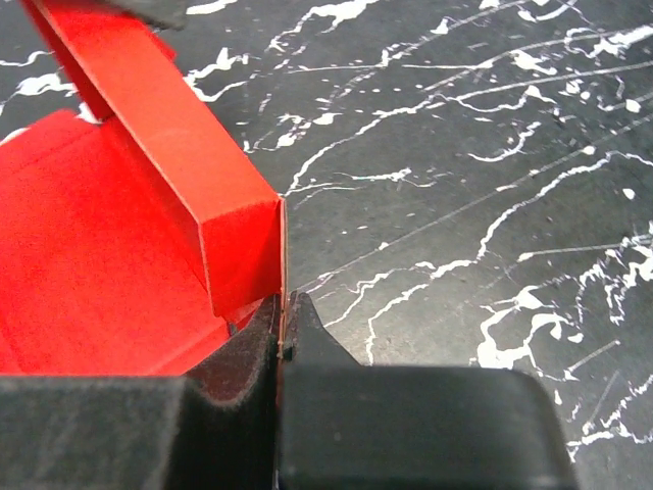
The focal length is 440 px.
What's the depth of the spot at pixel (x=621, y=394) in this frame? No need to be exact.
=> 7 in
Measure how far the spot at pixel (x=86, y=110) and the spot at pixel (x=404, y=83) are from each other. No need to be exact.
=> 6 in
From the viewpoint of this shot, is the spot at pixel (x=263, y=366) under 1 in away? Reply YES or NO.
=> NO
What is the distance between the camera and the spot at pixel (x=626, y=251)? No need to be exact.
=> 8 in
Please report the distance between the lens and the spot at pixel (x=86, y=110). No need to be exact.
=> 8 in
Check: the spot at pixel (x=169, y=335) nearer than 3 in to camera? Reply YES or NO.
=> NO
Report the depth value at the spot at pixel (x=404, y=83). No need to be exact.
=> 9 in
